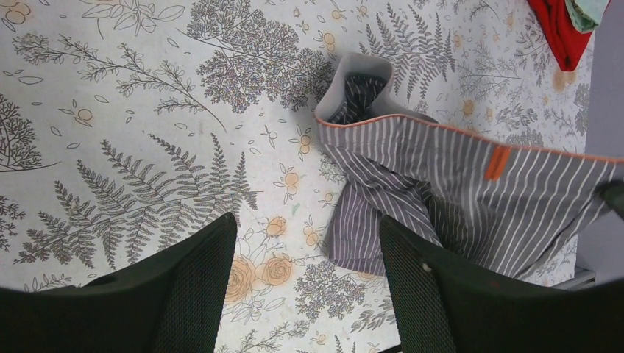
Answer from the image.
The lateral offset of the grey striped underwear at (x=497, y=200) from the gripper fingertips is 14.2 cm to the right.
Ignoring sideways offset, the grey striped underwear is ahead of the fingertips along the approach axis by 6.1 cm.
